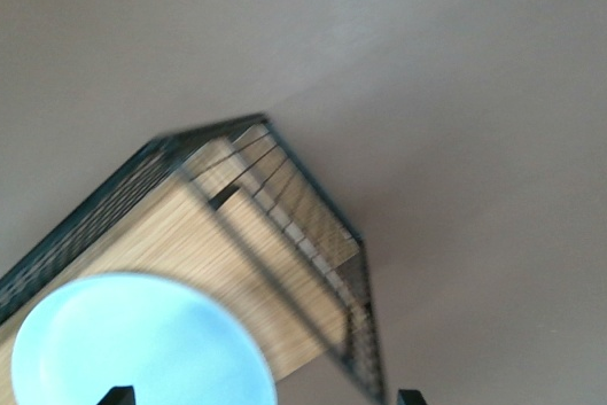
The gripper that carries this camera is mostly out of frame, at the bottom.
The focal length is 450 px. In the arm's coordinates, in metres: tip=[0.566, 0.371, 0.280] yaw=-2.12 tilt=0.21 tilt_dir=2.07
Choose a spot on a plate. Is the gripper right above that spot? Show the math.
Plate: pixel (104, 332)
Going straight down, the gripper lands at: (302, 274)
Error right in the image ≈ -0.135 m
Error up in the image ≈ -0.044 m
Image right, in the arm's axes = (cos(yaw), sin(yaw)) = (cos(-2.12), sin(-2.12)) = (-0.522, -0.853)
Image up, in the arm's axes = (-sin(yaw), cos(yaw)) = (0.853, -0.522)
Move = error right × image right + error up × image up = -0.135 × (-0.522, -0.853) + (-0.044) × (0.853, -0.522) = (0.033, 0.138) m
Target = tip + move = (0.566, 0.371) + (0.033, 0.138) = (0.599, 0.509) m
Length of the move = √(0.033² + 0.138²) = 0.142 m
Lined up (within 0.02 m)? 0.142 ≥ 0.02, so no
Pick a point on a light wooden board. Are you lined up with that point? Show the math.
Light wooden board: pixel (171, 236)
Going straight down, the gripper lands at: (302, 274)
Error right in the image ≈ -0.083 m
Error up in the image ≈ 0.024 m
Image right, in the arm's axes = (cos(yaw), sin(yaw)) = (cos(-2.12), sin(-2.12)) = (-0.522, -0.853)
Image up, in the arm's axes = (-sin(yaw), cos(yaw)) = (0.853, -0.522)
Move = error right × image right + error up × image up = -0.083 × (-0.522, -0.853) + 0.024 × (0.853, -0.522) = (0.064, 0.058) m
Target = tip + move = (0.566, 0.371) + (0.064, 0.058) = (0.630, 0.429) m
Length of the move = √(0.064² + 0.058²) = 0.086 m
Lined up (within 0.02 m)? 0.086 ≥ 0.02, so no
